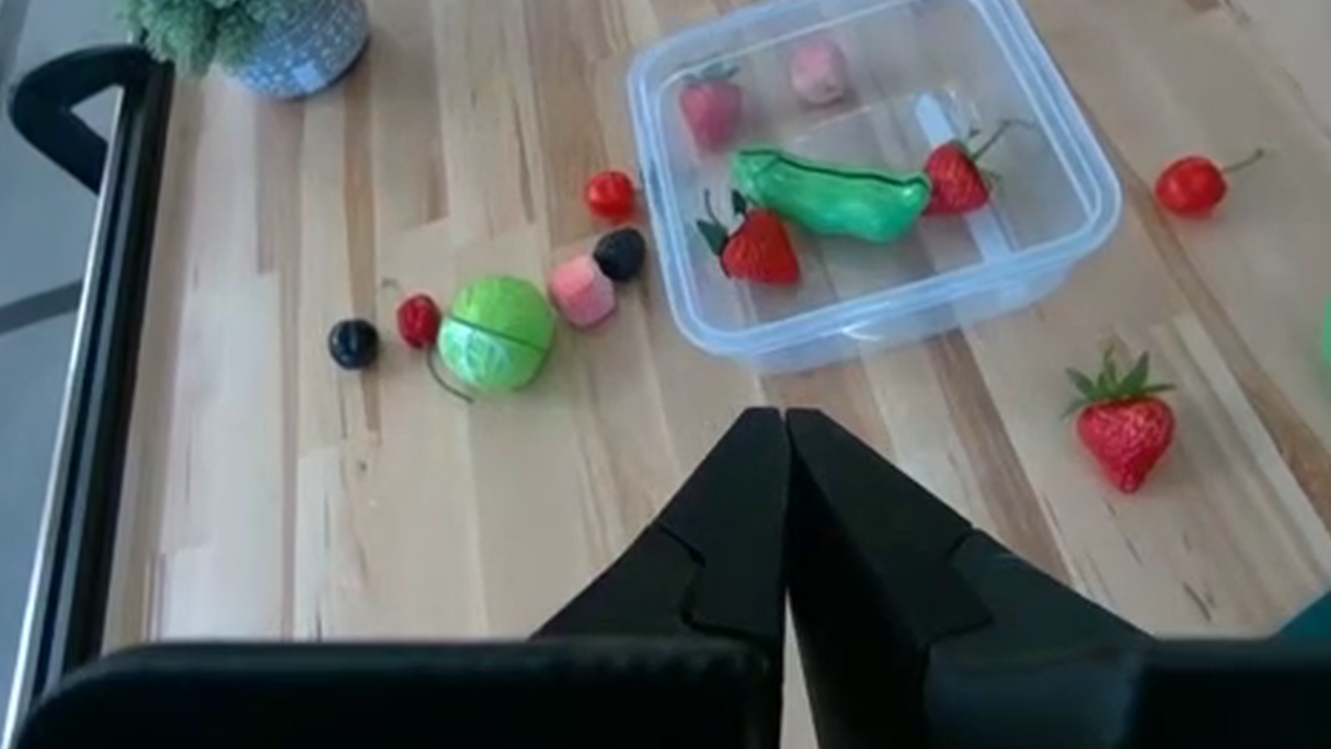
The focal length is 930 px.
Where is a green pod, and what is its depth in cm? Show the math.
Location: (833, 196)
Edge pixels: (729, 179), (921, 213)
Size in the image = sqrt((921 - 729)**2 + (213 - 179)**2) = 195 px
Actual size ~ 8.9 cm
Distance = focal length * actual size / size in the image = 930 * 8.9 / 195 = 42.4 cm
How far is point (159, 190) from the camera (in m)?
0.562
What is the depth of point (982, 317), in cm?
38.2
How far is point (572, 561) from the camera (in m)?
0.378
